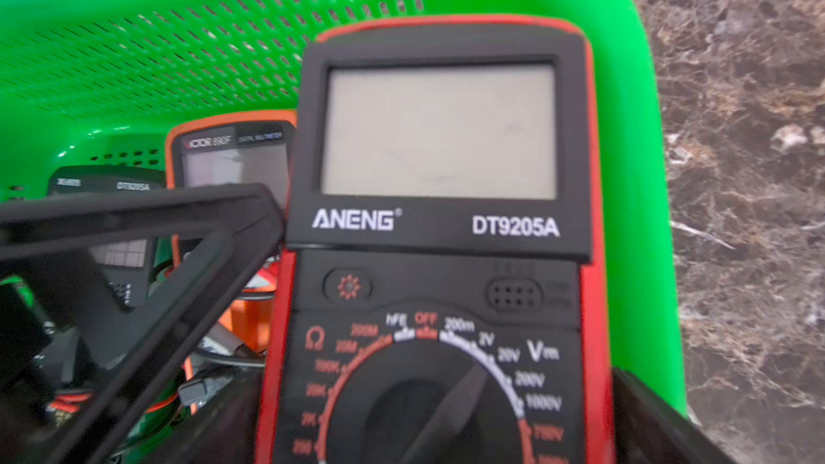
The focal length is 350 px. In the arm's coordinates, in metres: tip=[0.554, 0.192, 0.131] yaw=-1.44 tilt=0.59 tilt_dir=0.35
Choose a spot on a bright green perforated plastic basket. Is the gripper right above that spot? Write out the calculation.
Bright green perforated plastic basket: pixel (92, 47)
Where the gripper would land: (461, 307)
Offset right in the image ≈ -0.162 m
Offset up in the image ≈ 0.117 m
Image right, in the arm's axes = (cos(yaw), sin(yaw)) = (cos(-1.44), sin(-1.44)) = (0.130, -0.991)
Image up, in the arm's axes = (-sin(yaw), cos(yaw)) = (0.991, 0.130)
Move = offset right × image right + offset up × image up = -0.162 × (0.130, -0.991) + 0.117 × (0.991, 0.130) = (0.095, 0.176) m
Goal = tip + move = (0.554, 0.192) + (0.095, 0.176) = (0.649, 0.368) m
Length of the move = √(0.095² + 0.176²) = 0.200 m
Lined up (within 0.02 m)? 0.200 ≥ 0.02, so no
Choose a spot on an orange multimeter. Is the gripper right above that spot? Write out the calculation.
Orange multimeter: pixel (232, 147)
Where the gripper would land: (461, 307)
Offset right in the image ≈ -0.108 m
Offset up in the image ≈ 0.078 m
Image right, in the arm's axes = (cos(yaw), sin(yaw)) = (cos(-1.44), sin(-1.44)) = (0.130, -0.991)
Image up, in the arm's axes = (-sin(yaw), cos(yaw)) = (0.991, 0.130)
Move = offset right × image right + offset up × image up = -0.108 × (0.130, -0.991) + 0.078 × (0.991, 0.130) = (0.063, 0.117) m
Goal = tip + move = (0.554, 0.192) + (0.063, 0.117) = (0.617, 0.309) m
Length of the move = √(0.063² + 0.117²) = 0.133 m
Lined up (within 0.02 m)? 0.133 ≥ 0.02, so no
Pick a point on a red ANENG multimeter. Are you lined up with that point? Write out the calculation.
Red ANENG multimeter: pixel (483, 161)
Where the gripper would land: (461, 307)
Offset right in the image ≈ 0.013 m
Offset up in the image ≈ 0.056 m
Image right, in the arm's axes = (cos(yaw), sin(yaw)) = (cos(-1.44), sin(-1.44)) = (0.130, -0.991)
Image up, in the arm's axes = (-sin(yaw), cos(yaw)) = (0.991, 0.130)
Move = offset right × image right + offset up × image up = 0.013 × (0.130, -0.991) + 0.056 × (0.991, 0.130) = (0.057, -0.006) m
Goal = tip + move = (0.554, 0.192) + (0.057, -0.006) = (0.611, 0.186) m
Length of the move = √(0.057² + (-0.006)²) = 0.057 m
Lined up (within 0.02 m)? 0.057 ≥ 0.02, so no
